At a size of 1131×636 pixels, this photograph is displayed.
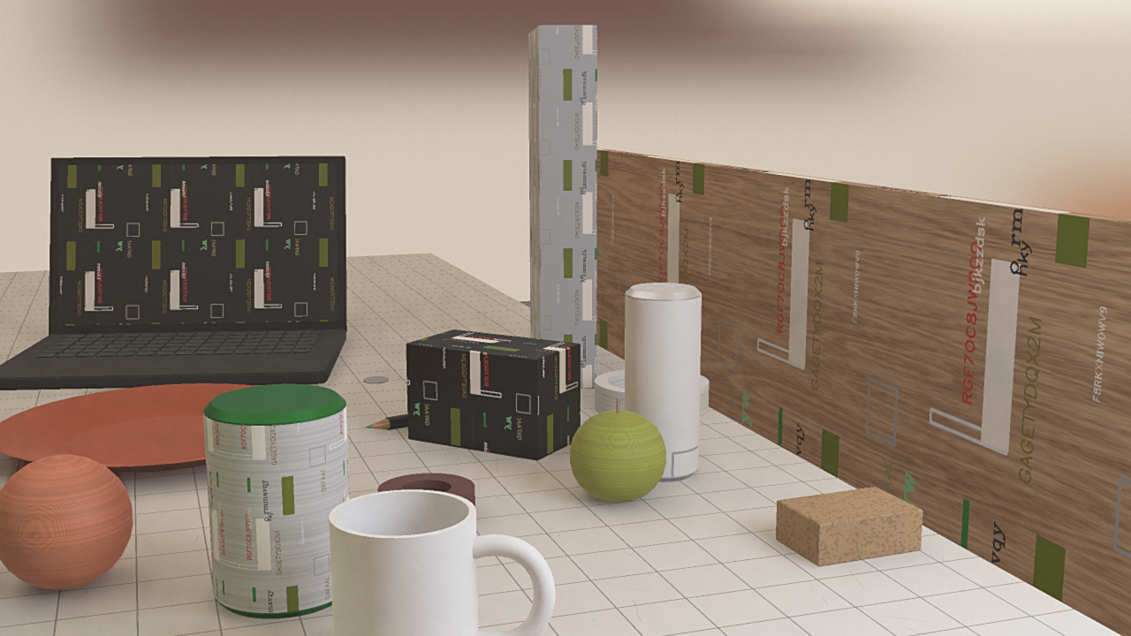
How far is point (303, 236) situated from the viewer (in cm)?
138.6

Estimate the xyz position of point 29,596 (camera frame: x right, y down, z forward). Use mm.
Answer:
(-292, 152, 691)

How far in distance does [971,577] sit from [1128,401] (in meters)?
0.33

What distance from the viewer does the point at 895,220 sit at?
125.2cm

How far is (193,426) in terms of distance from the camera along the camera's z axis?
1.02m

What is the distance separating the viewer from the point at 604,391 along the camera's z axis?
106.1cm

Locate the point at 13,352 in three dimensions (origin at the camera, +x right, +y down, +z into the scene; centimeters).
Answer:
(-57.3, 3.6, 132.0)

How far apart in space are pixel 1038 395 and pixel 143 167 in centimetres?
93.9

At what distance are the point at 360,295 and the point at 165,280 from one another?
0.34 metres

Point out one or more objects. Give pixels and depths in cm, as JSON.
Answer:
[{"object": "ball", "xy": [64, 522], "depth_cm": 66.7}]

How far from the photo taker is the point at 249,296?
1375mm

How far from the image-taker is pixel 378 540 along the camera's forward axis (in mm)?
549

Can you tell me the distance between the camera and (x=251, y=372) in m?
1.18

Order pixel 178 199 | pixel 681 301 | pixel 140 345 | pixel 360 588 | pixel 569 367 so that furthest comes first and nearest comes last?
pixel 178 199, pixel 140 345, pixel 569 367, pixel 681 301, pixel 360 588

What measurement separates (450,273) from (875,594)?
124.3 centimetres

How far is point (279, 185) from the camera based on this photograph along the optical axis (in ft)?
4.56

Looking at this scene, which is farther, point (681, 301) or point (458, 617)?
point (681, 301)

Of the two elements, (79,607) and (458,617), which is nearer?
(458,617)
